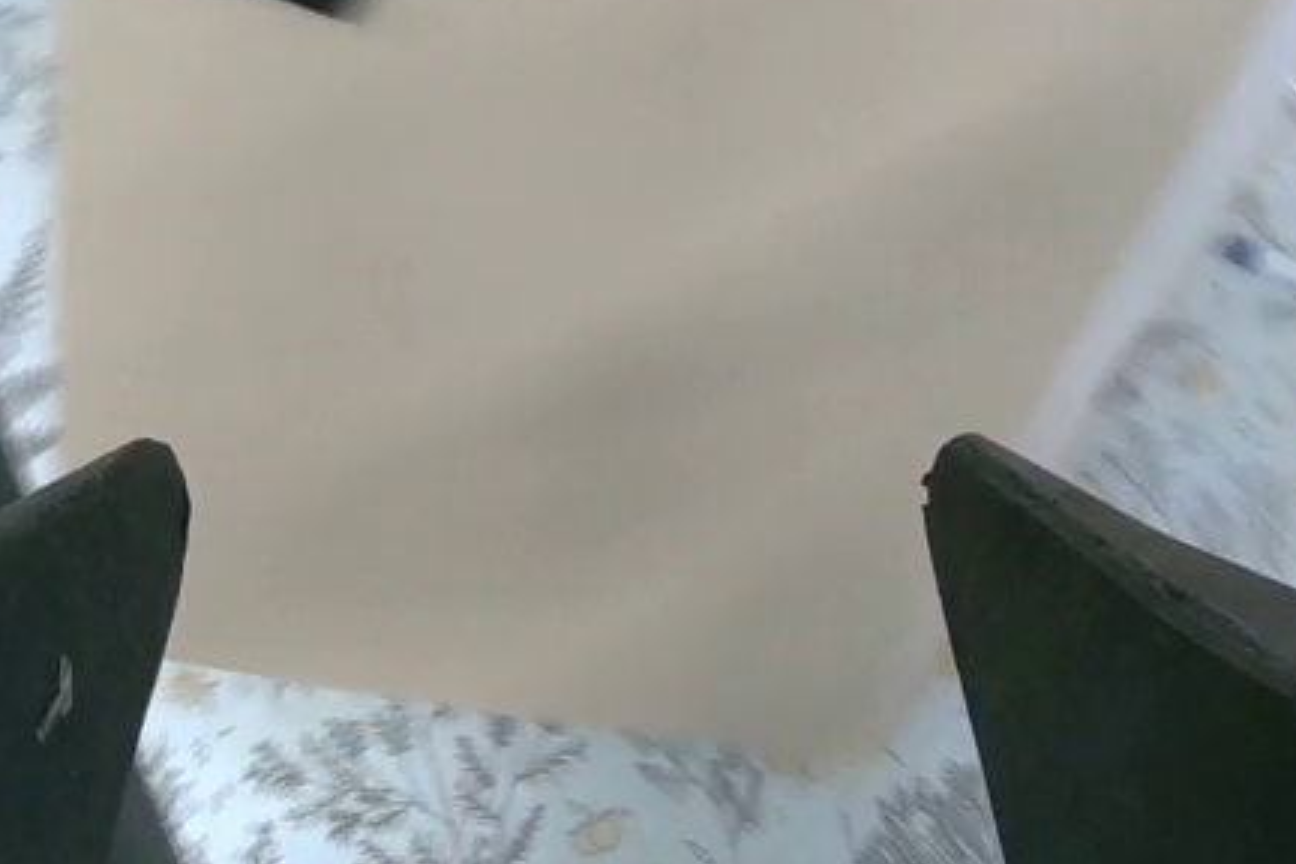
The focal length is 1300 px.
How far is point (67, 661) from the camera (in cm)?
11.3
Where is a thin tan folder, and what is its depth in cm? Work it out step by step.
Location: (571, 259)
Edges: (60, 29), (1146, 212)
Apparent size = sqrt((1146 - 60)^2 + (212 - 29)^2) = 1101 px
Real size: about 22.4 cm
Depth = focal length * real size / apparent size = 1300 * 22.4 / 1101 = 26.4 cm
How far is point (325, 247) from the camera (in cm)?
28.1
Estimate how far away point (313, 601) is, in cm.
35.4
